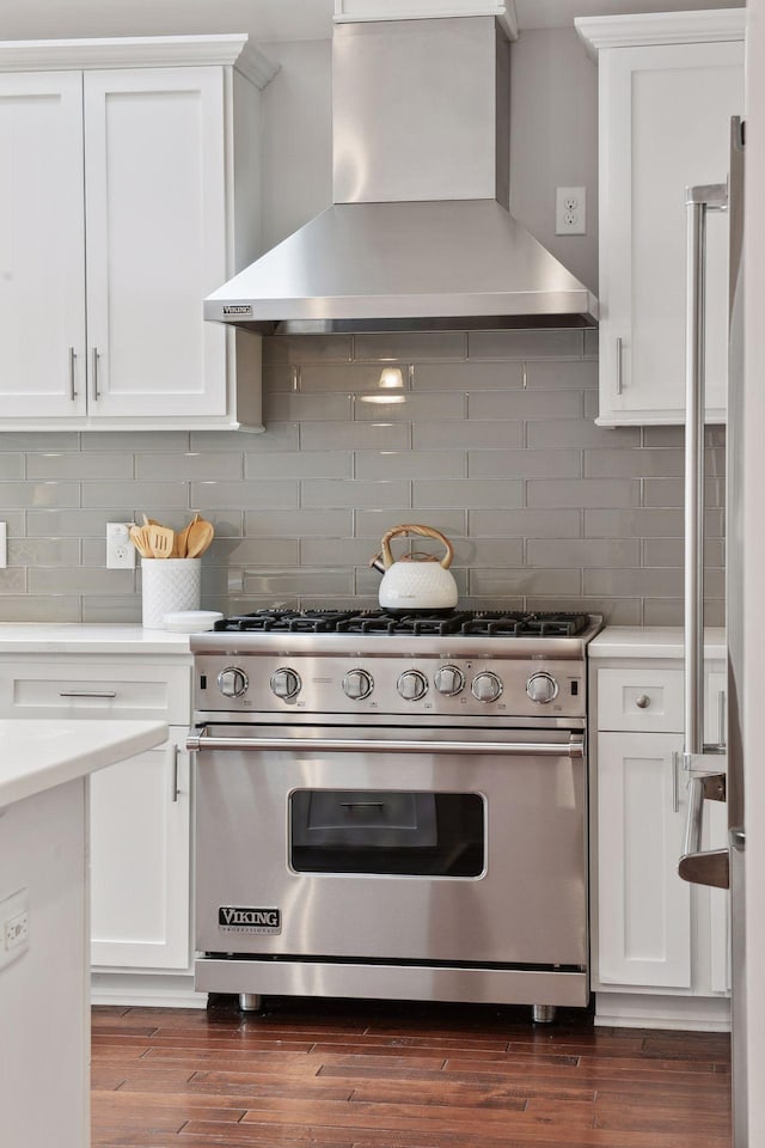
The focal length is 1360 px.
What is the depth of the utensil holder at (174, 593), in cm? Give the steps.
Endpoints: (161, 558), (161, 629)
Physical size: about 20.1 cm
Size in the image = 629 - 558 = 71 px
Distance = focal length * physical size / size in the image = 1360 * 20.1 / 71 = 385.0 cm
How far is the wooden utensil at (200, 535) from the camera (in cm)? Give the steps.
Endpoints: (200, 516), (198, 558)
Physical size: about 12.0 cm
Size in the image = sqrt((200 - 198)^2 + (558 - 516)^2) = 42 px
Distance = focal length * physical size / size in the image = 1360 * 12.0 / 42 = 388.6 cm
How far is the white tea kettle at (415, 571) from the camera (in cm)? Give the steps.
Endpoints: (415, 523), (415, 611)
Physical size: about 23.3 cm
Size in the image = 611 - 523 = 88 px
Distance = focal length * physical size / size in the image = 1360 * 23.3 / 88 = 360.1 cm
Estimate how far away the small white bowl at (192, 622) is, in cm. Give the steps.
Endpoints: (163, 620), (221, 620)
Physical size: about 15.6 cm
Size in the image = 221 - 163 = 58 px
Distance = focal length * physical size / size in the image = 1360 * 15.6 / 58 = 365.8 cm
